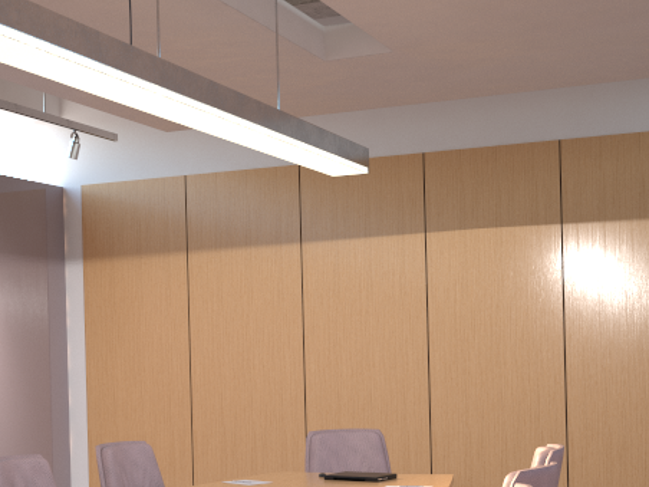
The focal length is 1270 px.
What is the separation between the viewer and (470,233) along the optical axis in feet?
34.6

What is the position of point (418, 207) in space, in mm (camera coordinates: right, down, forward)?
(762, -286, 10696)

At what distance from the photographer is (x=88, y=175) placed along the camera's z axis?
11781mm

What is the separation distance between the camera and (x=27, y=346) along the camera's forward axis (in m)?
11.1

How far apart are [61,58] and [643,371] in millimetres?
6958

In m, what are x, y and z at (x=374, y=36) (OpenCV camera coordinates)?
(0.25, -1.09, 6.95)

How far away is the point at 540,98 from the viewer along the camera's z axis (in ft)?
34.2

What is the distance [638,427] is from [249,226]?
363 cm

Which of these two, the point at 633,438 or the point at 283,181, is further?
the point at 283,181

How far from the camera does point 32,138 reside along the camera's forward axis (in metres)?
12.0

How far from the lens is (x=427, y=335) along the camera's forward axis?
417 inches

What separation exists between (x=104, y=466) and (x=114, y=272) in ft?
16.3

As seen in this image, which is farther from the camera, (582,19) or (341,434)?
(341,434)

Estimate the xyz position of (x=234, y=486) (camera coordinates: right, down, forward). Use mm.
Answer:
(-458, 1251, 6498)

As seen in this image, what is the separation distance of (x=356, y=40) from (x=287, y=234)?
12.6 ft

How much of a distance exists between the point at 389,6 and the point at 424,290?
4.56 meters

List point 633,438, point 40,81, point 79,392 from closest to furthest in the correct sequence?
point 40,81 < point 633,438 < point 79,392

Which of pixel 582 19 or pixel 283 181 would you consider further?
pixel 283 181

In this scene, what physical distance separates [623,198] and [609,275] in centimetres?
59

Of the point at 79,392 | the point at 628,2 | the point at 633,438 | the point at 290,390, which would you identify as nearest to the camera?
the point at 628,2

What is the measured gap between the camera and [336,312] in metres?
10.9

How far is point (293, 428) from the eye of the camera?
10.9 metres

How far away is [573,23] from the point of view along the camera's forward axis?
691 cm
